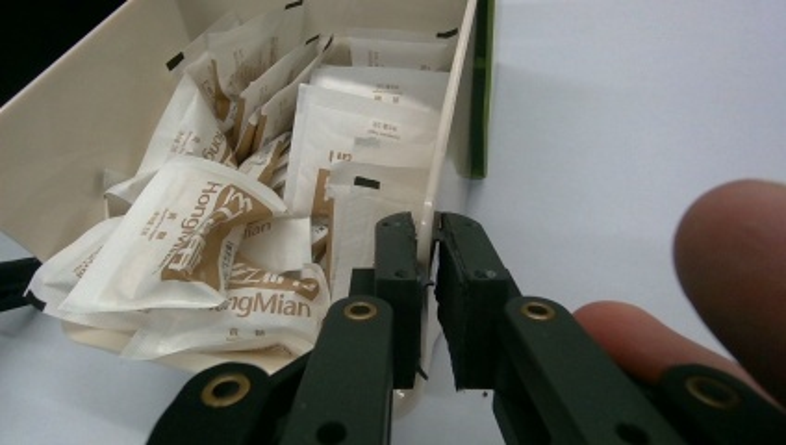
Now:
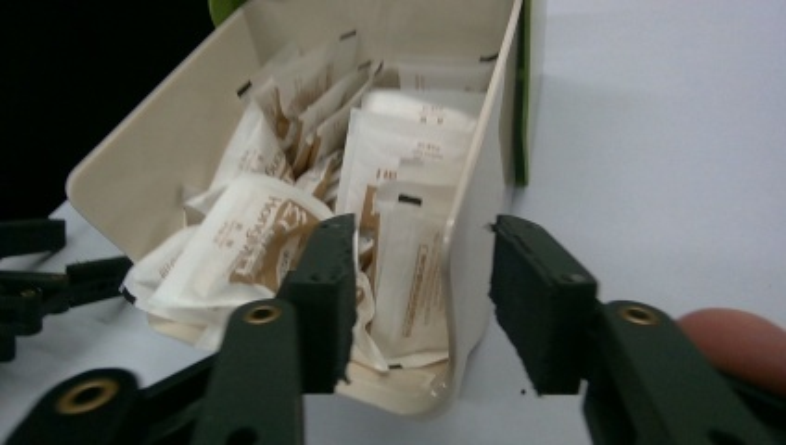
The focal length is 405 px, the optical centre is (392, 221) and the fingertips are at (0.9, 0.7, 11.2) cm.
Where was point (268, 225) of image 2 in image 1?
[207, 214]
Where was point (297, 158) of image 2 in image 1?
[239, 141]
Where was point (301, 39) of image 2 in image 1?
[240, 8]
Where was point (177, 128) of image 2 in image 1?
[91, 105]
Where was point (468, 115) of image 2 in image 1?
[425, 95]
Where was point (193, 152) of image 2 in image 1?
[116, 134]
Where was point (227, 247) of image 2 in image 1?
[158, 240]
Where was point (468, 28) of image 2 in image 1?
[424, 3]
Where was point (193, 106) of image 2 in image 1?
[112, 79]
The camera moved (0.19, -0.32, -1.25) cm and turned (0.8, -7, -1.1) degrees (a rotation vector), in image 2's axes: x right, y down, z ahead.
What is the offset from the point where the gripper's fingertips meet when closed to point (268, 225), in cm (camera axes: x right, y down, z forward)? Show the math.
In image 1: (207, 214)
Lens distortion: small
Without the rotation = (207, 214) rotated by (-0.8, 7, 1.1) degrees = (264, 217)
Disparity in y = 217 - 225 = -8 px, too small to triangulate
Depth ≈ 14.9 cm
Right of the camera = (x - centre x) · depth / focal length = (268 - 392) · 14.9 / 405 = -4.6 cm
Down from the camera = (y - centre y) · depth / focal length = (225 - 221) · 14.9 / 405 = 0.1 cm
From the fingertips = (right, down, depth) - fingertips = (-4.6, 0.1, 14.9) - (0.9, 0.7, 11.2) = (-5.5, -0.6, 3.7) cm
Between the fingers? no
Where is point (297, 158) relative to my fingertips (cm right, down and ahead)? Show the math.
In image 1: (239, 141)
Lens distortion: small
Without the rotation = (239, 141) rotated by (-0.8, 7, 1.1) degrees = (295, 147)
Disparity in y = 147 - 158 = -11 px
Pixels from centre = 147 - 221 = -74 px
Depth = (focal length · move down - pixels from centre · move ahead) / disparity = (405 · (-0.32) - (-74) · (-1.25)) / (-11) = (-129.6 - 92.5) / (-11) = -222.1 / (-11) = 20.2 cm
Right of the camera = (x - centre x) · depth / focal length = (297 - 392) · 20.2 / 405 = -4.7 cm
Down from the camera = (y - centre y) · depth / focal length = (158 - 221) · 20.2 / 405 = -3.1 cm
From the fingertips = (right, down, depth) - fingertips = (-4.7, -3.1, 20.2) - (0.9, 0.7, 11.2) = (-5.6, -3.8, 9.0) cm
Between the fingers? no
